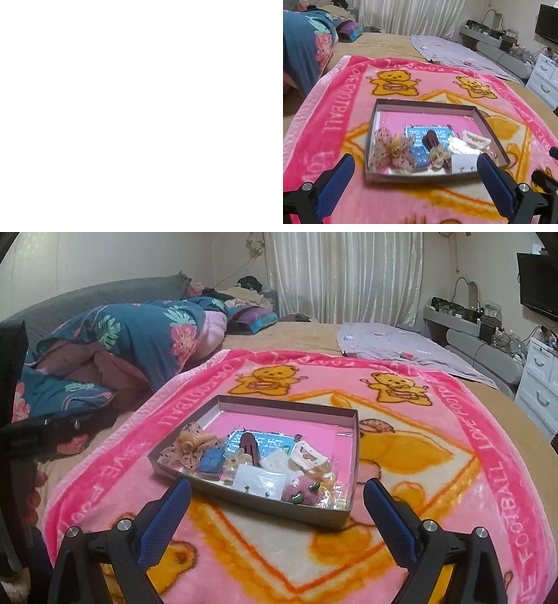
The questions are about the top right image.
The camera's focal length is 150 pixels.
the spot at (474, 55) or the dark brown hair clip near (431, 141) in front:
dark brown hair clip near (431, 141)
depth excess of the spot at (382, 32) over the pink bear blanket near (334, 109) (cm):
187
depth to the spot at (296, 84) (cm):
32
